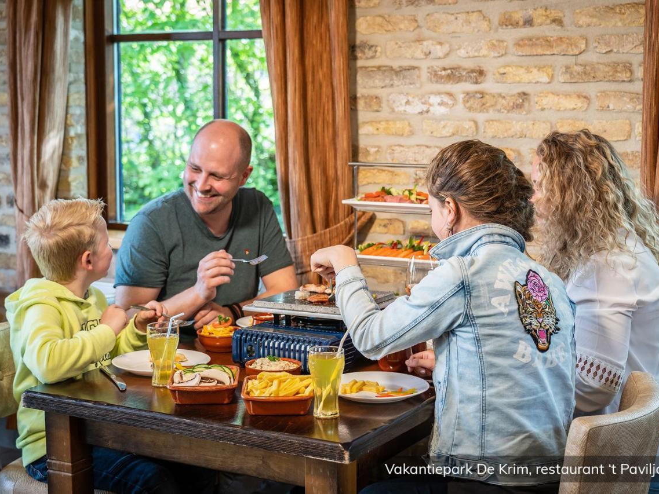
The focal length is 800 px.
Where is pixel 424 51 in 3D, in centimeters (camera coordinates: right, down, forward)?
(41, -85, 346)

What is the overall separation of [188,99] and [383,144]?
1.19m

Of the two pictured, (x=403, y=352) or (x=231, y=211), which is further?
(x=231, y=211)

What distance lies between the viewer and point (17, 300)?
2164 millimetres

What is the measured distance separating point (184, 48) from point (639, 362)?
2890mm

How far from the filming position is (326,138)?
3.59 m

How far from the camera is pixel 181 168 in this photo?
4.28 metres

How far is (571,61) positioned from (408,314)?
192cm

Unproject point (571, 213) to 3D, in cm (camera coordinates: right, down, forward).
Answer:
(66, -9, 219)

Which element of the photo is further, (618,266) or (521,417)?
(618,266)

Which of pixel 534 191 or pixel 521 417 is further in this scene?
pixel 534 191

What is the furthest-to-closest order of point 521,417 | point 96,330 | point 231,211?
point 231,211 → point 96,330 → point 521,417

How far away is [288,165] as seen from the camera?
3.66 metres

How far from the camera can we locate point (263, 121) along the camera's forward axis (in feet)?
13.3

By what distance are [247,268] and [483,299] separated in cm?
156

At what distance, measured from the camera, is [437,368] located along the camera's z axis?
1770 mm

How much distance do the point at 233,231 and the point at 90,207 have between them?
883 millimetres

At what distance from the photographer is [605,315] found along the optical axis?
2.05 meters

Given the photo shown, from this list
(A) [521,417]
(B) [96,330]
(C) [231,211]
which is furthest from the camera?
(C) [231,211]

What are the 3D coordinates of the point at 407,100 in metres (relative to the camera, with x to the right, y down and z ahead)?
(0.34, -0.64, 3.52)

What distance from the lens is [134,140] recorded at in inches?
171

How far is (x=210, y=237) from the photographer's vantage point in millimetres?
3005

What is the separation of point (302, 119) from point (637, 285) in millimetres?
1885
